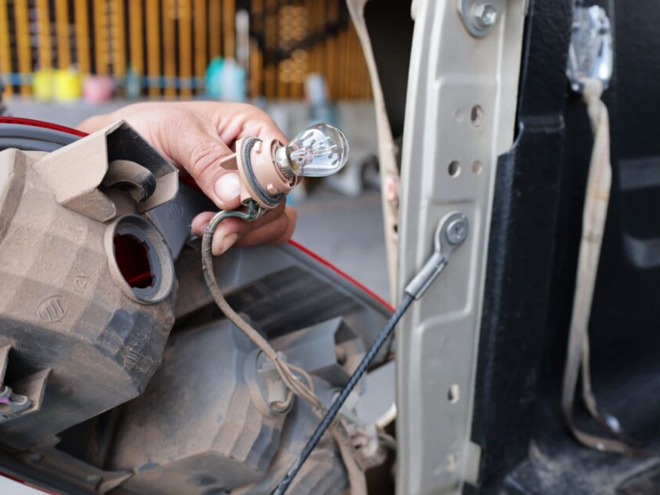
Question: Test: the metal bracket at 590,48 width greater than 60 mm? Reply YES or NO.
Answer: NO.

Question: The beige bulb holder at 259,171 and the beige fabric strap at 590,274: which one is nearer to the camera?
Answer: The beige bulb holder.

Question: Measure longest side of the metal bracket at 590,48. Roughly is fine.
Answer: About 5 cm.

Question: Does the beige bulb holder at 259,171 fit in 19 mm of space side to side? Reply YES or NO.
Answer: NO.

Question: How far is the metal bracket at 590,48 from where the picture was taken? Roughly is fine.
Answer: About 49 cm.

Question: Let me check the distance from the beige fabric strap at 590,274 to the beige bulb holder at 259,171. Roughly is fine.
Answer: About 24 cm.

